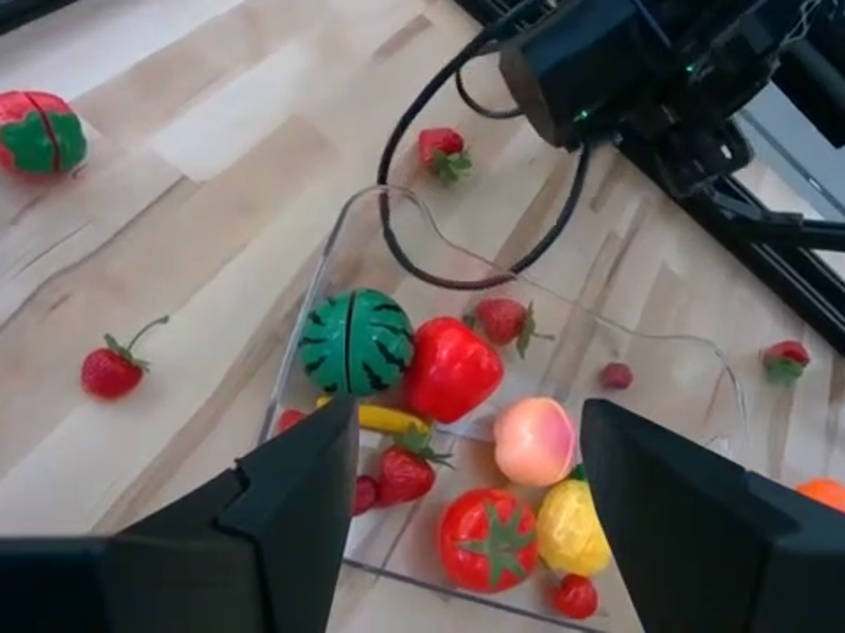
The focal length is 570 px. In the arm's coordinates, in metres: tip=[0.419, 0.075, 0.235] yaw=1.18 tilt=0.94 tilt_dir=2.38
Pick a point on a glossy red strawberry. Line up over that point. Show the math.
Glossy red strawberry: pixel (405, 480)
Where the gripper would land: (245, 552)
Gap right in the picture ≈ 0.073 m
Gap up in the picture ≈ 0.036 m
Picture right, in the arm's axes = (cos(yaw), sin(yaw)) = (cos(1.18), sin(1.18)) = (0.381, 0.925)
Picture up, in the arm's axes = (-sin(yaw), cos(yaw)) = (-0.925, 0.381)
Move = gap right × picture right + gap up × picture up = 0.073 × (0.381, 0.925) + 0.036 × (-0.925, 0.381) = (-0.005, 0.081) m
New position = tip + move = (0.419, 0.075) + (-0.005, 0.081) = (0.414, 0.156) m
Distance to move = √((-0.005)² + 0.081²) = 0.081 m
Lined up already (within 0.02 m)? 0.081 ≥ 0.02, so no
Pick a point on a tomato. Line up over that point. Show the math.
Tomato: pixel (488, 526)
Where the gripper would land: (245, 552)
Gap right in the picture ≈ 0.110 m
Gap up in the picture ≈ 0.013 m
Picture right, in the arm's axes = (cos(yaw), sin(yaw)) = (cos(1.18), sin(1.18)) = (0.381, 0.925)
Picture up, in the arm's axes = (-sin(yaw), cos(yaw)) = (-0.925, 0.381)
Move = gap right × picture right + gap up × picture up = 0.110 × (0.381, 0.925) + 0.013 × (-0.925, 0.381) = (0.030, 0.107) m
New position = tip + move = (0.419, 0.075) + (0.030, 0.107) = (0.449, 0.182) m
Distance to move = √(0.030² + 0.107²) = 0.111 m
Lined up already (within 0.02 m)? 0.111 ≥ 0.02, so no
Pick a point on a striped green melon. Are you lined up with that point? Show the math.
Striped green melon: pixel (354, 343)
Where the gripper would land: (245, 552)
Gap right in the picture ≈ 0.027 m
Gap up in the picture ≈ 0.092 m
Picture right, in the arm's axes = (cos(yaw), sin(yaw)) = (cos(1.18), sin(1.18)) = (0.381, 0.925)
Picture up, in the arm's axes = (-sin(yaw), cos(yaw)) = (-0.925, 0.381)
Move = gap right × picture right + gap up × picture up = 0.027 × (0.381, 0.925) + 0.092 × (-0.925, 0.381) = (-0.075, 0.060) m
New position = tip + move = (0.419, 0.075) + (-0.075, 0.060) = (0.344, 0.135) m
Distance to move = √((-0.075)² + 0.060²) = 0.096 m
Lined up (within 0.02 m)? 0.096 ≥ 0.02, so no
